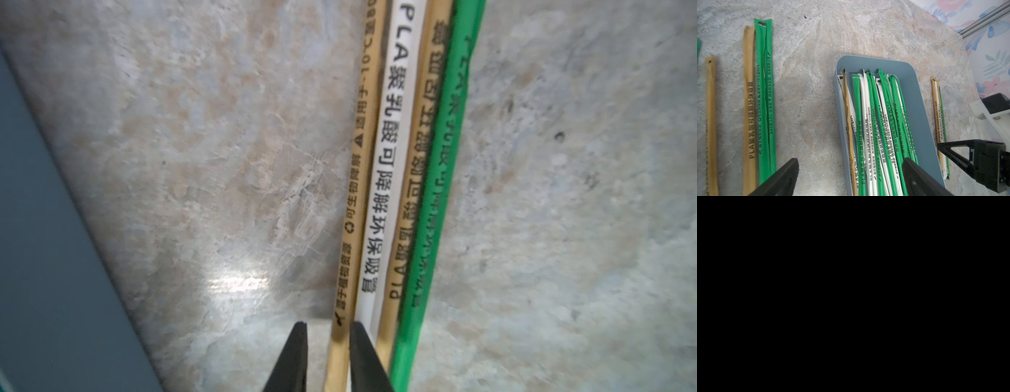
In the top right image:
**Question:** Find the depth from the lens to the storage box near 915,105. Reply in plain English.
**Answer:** The camera depth at the storage box near 915,105 is 23.5 cm.

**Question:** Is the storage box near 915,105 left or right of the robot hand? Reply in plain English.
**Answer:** To line up with the storage box near 915,105, the gripper must shift right.

